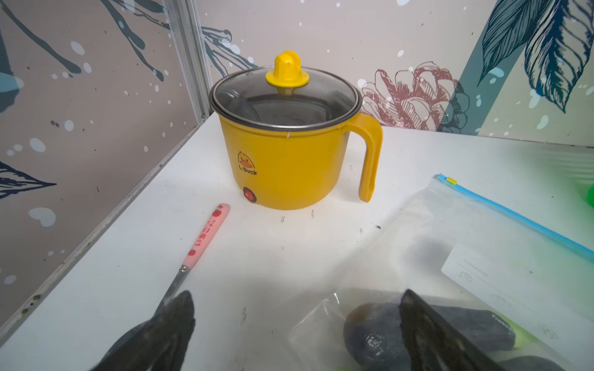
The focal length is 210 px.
[request] Please say distance from gripper finger tip until the pink-handled utensil at 208,234. A rough figure will do.
[reply] approximately 17 centimetres
